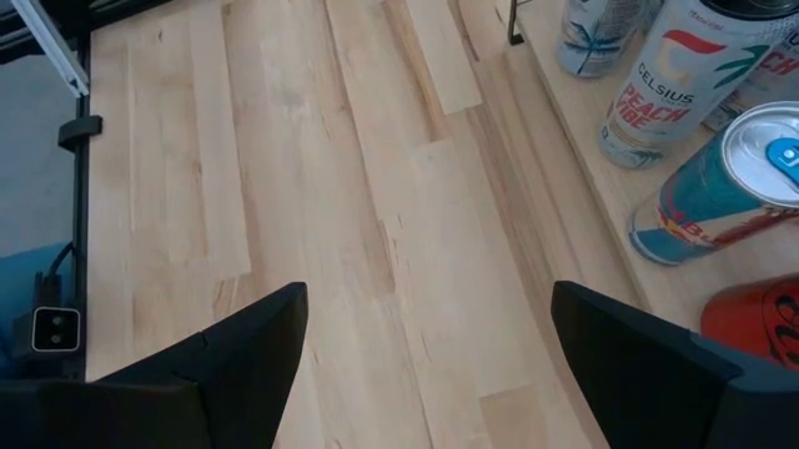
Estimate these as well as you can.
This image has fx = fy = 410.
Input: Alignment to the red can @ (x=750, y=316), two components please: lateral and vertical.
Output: Right: 18.8 centimeters; down: 7.0 centimeters
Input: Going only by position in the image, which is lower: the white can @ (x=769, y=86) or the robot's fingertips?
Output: The robot's fingertips
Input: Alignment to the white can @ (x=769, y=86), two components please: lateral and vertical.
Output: Right: 23.1 centimeters; up: 4.9 centimeters
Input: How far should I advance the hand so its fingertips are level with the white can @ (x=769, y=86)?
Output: 18.1 centimeters
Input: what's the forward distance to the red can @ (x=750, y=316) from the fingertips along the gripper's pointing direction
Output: 9.9 centimeters
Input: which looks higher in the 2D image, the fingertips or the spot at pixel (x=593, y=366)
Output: The fingertips
